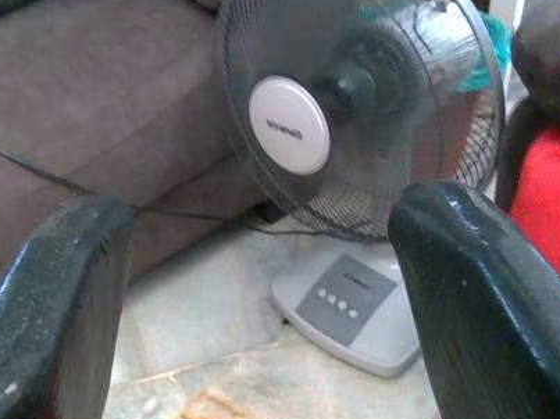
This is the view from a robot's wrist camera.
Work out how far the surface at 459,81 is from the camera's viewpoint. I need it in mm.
477 mm

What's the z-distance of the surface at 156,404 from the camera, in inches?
30.1 in

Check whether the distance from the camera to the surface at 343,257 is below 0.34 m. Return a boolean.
False

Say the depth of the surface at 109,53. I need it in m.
0.647 m

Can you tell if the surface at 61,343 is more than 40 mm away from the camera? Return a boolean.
True

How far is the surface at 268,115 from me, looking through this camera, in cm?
54.5 cm

